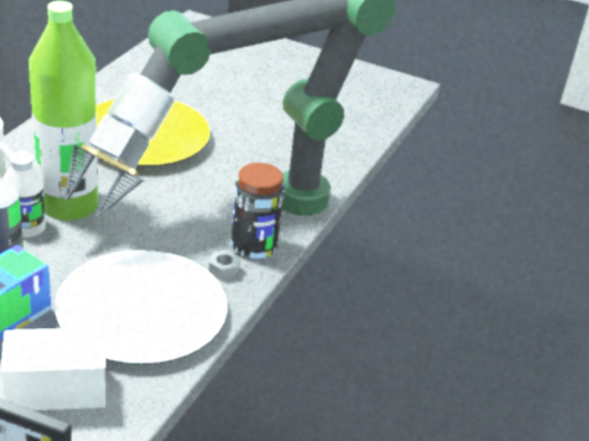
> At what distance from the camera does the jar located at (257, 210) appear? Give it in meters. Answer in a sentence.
That's 1.36 meters.
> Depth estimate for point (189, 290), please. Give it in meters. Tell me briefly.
About 1.34 meters from the camera.
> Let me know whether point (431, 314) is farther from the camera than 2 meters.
Yes
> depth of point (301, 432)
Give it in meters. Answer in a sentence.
The depth is 2.06 meters.
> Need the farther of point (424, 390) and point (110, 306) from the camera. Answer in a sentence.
Point (424, 390) lies farther out.
